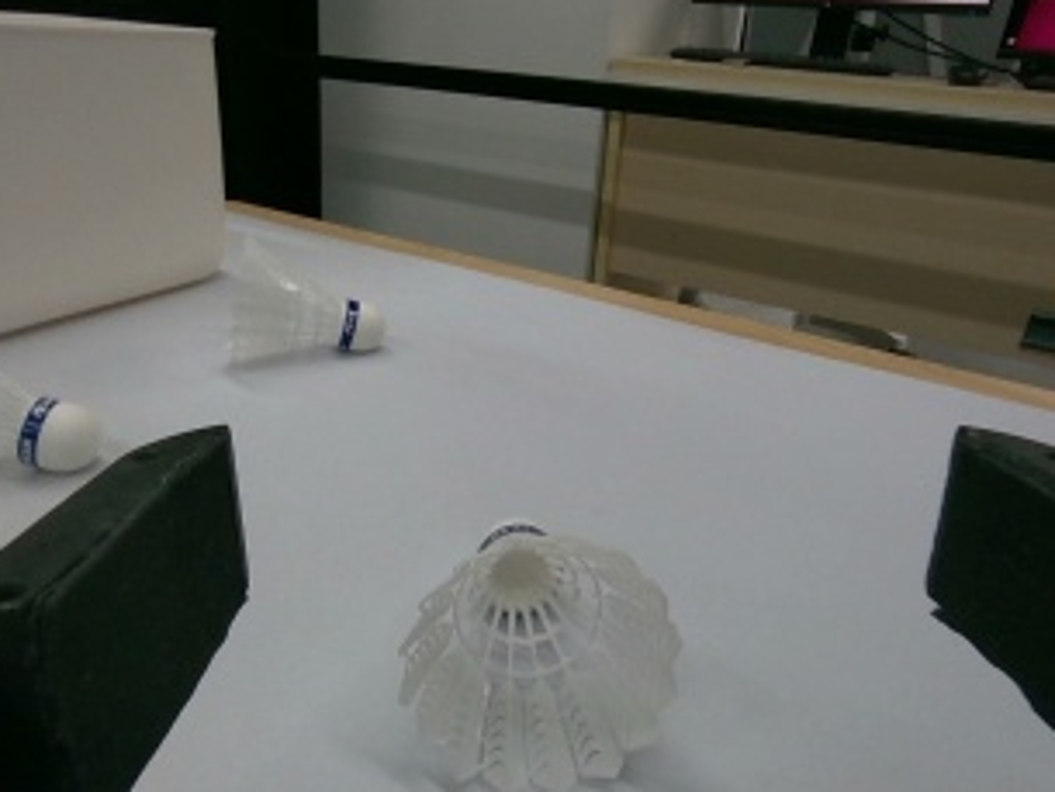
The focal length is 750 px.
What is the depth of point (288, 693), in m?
0.193
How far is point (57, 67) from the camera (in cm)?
35.8
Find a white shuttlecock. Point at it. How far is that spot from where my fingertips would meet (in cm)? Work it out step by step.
Where the fingertips would meet: pixel (577, 451), depth ≈ 11.2 cm
White shuttlecock: pixel (541, 645), depth ≈ 21.1 cm
Forward = object depth - fingertip depth = 21.1 - 11.2 = 9.9 cm
Right of the fingertips ≈ -0.2 cm
Down from the fingertips ≈ 6.0 cm
Straight-line distance = sqrt(forward^2 + right^2 + down^2) = sqrt(9.9^2 + (-0.2)^2 + 6.0^2) = 11.6 cm
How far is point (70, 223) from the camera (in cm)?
39.0
